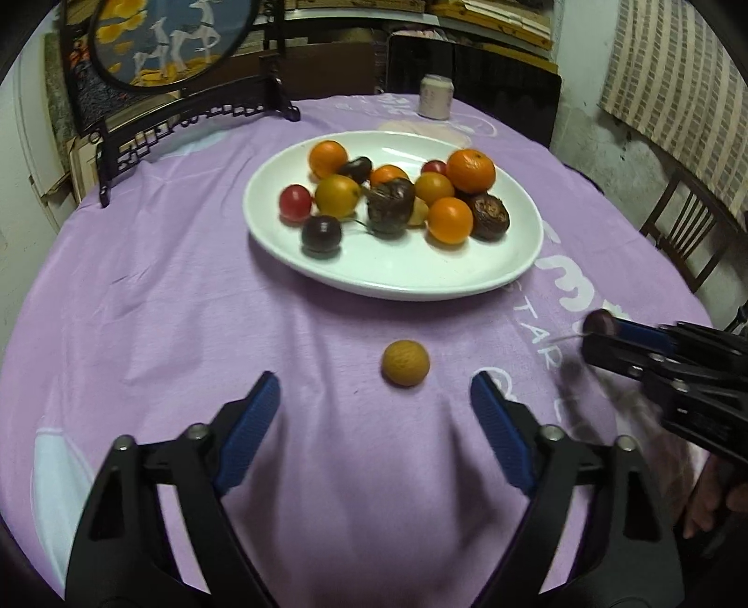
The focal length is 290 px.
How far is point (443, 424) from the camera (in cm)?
13.9
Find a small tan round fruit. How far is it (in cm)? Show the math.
Position in the image: (405, 363)
Opposite edges: (380, 364), (430, 364)
Apparent span = 430 − 380 = 50 px
Physical span ≈ 2.6 cm
Distance = focal length × physical span ÷ apparent span = 290 × 2.6 ÷ 50 = 15.1 cm
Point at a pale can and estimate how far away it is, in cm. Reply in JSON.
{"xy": [436, 96], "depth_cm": 43.9}
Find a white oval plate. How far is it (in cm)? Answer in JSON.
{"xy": [398, 276], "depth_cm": 19.5}
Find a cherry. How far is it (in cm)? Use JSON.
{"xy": [600, 322], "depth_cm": 12.6}
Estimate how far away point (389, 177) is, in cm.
23.1
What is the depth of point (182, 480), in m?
0.050
